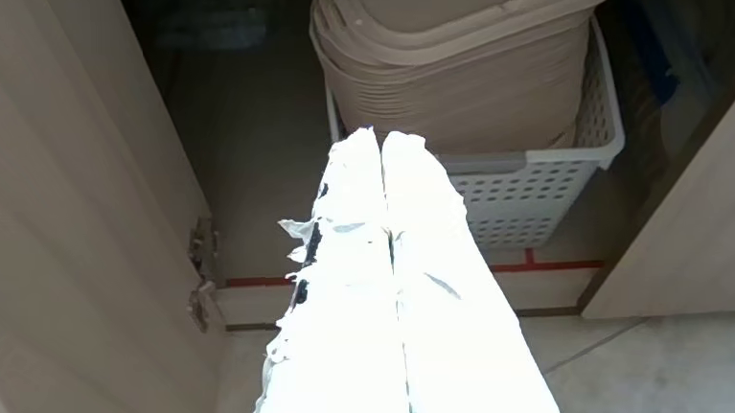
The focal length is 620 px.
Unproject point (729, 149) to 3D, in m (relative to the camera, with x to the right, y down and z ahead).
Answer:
(0.248, -0.039, 0.444)

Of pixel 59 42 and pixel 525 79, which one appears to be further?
pixel 525 79

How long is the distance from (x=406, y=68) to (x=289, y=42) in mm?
485

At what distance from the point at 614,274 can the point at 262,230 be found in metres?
0.382

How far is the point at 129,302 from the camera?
1.453 ft

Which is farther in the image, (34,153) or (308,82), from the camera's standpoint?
(308,82)

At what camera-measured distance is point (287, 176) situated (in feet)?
2.549

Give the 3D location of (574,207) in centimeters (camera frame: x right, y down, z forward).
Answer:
(23.9, 0.1, 74.2)

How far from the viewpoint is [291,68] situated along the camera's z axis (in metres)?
0.887

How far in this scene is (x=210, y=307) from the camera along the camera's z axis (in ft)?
2.075

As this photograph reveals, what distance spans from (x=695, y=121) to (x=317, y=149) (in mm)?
423

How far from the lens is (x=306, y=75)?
87.8 centimetres

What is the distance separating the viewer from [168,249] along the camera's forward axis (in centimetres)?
52.3

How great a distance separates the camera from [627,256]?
23.01 inches

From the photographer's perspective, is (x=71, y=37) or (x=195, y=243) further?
(x=195, y=243)

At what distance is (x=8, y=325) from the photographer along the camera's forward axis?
301 mm

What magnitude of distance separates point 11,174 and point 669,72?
0.569 metres

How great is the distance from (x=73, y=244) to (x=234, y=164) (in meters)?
0.435

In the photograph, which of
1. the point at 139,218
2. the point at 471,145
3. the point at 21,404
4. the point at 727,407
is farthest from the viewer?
the point at 727,407

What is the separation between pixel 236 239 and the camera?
731 millimetres

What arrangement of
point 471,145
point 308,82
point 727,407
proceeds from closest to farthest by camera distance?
point 471,145 → point 727,407 → point 308,82

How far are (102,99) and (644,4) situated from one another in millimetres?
530

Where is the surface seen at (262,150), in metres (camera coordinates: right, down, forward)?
(-0.138, -0.072, 0.802)
